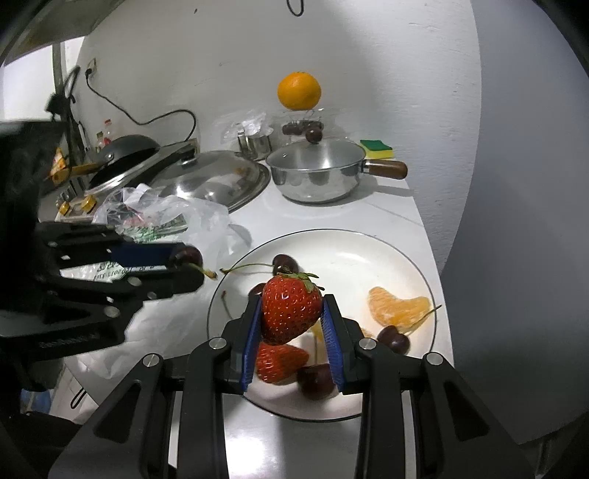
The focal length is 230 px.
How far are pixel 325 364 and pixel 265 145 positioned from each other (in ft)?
1.802

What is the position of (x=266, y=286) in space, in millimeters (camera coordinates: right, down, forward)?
(-13, 24, 116)

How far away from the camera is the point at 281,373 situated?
0.131m

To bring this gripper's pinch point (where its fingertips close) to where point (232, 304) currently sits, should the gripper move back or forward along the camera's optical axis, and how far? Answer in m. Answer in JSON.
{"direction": "forward", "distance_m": 0.067}

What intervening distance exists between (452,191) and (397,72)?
0.390 meters

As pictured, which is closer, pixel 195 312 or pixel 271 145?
pixel 195 312

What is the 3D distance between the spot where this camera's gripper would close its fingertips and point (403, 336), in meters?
0.085

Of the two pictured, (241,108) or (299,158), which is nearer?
(299,158)

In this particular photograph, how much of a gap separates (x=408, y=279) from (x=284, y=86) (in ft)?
1.422

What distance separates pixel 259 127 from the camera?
1.629 feet

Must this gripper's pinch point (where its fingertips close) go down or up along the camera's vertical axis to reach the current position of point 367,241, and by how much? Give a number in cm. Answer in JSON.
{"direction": "up", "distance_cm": 3.6}

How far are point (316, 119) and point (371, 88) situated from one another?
0.211m

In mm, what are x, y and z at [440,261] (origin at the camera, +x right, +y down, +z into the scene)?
(568, 79, 731)

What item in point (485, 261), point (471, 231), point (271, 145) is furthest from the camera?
point (271, 145)

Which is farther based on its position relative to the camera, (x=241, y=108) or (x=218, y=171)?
(x=241, y=108)

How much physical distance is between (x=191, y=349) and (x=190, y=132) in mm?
730

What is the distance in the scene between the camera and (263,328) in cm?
10.9

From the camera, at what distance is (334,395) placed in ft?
0.414

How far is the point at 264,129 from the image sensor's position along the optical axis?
1.668 ft

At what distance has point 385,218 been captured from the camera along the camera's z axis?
0.305 metres

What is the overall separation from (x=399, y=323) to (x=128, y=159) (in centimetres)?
73.4

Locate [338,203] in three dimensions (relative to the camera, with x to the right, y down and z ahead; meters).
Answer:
(0.074, -0.057, 0.349)

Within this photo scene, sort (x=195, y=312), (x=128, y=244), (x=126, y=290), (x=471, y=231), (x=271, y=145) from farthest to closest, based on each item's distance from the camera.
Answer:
(x=271, y=145) > (x=471, y=231) > (x=195, y=312) > (x=128, y=244) > (x=126, y=290)

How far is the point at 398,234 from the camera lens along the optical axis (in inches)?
10.78

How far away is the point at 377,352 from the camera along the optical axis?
2.82 inches

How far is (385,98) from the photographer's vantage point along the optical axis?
47.2cm

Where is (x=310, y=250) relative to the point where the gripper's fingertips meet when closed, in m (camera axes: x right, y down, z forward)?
(0.019, -0.026, 0.112)
